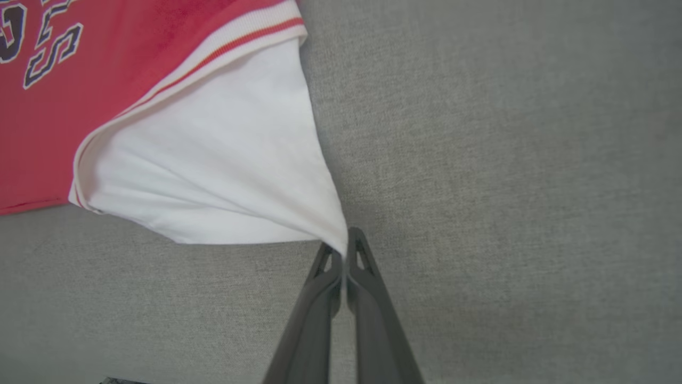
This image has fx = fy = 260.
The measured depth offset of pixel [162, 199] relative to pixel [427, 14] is 2.3 cm.
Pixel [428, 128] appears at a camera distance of 10.5 cm.
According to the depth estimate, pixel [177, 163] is 11.7 cm from the camera.
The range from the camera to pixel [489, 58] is 9.8 cm.
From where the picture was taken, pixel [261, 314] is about 13.2 cm away.
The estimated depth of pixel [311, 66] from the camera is 11.7 cm.
